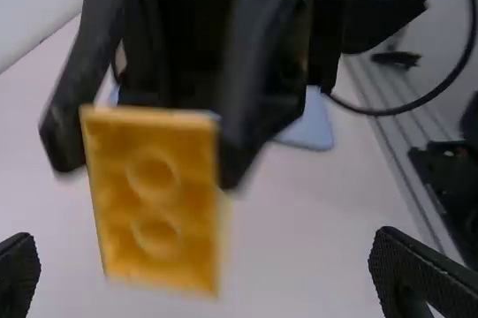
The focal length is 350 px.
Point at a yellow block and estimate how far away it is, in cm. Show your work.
Pixel: (121, 205)
Endpoints: (93, 202), (220, 202)
Size in the image = 220 - 93 = 127 px
Actual size ≈ 2.9 cm
Distance = focal length · actual size / size in the image = 350 · 2.9 / 127 = 8.0 cm
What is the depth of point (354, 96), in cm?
72.6
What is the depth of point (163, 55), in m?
0.140
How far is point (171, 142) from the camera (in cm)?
7.1
